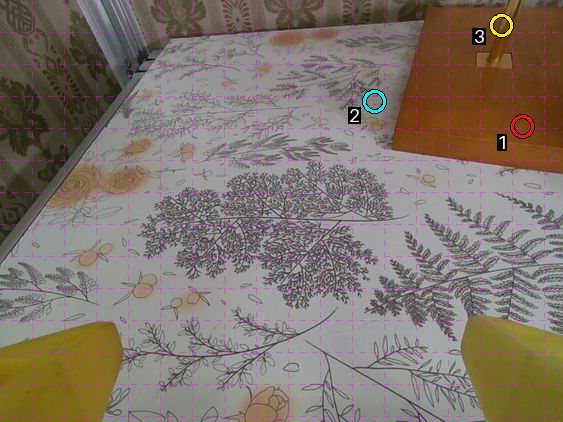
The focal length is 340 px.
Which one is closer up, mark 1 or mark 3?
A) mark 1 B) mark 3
A)
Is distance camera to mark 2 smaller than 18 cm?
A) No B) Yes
A)
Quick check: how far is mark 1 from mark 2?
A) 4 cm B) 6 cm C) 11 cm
C)
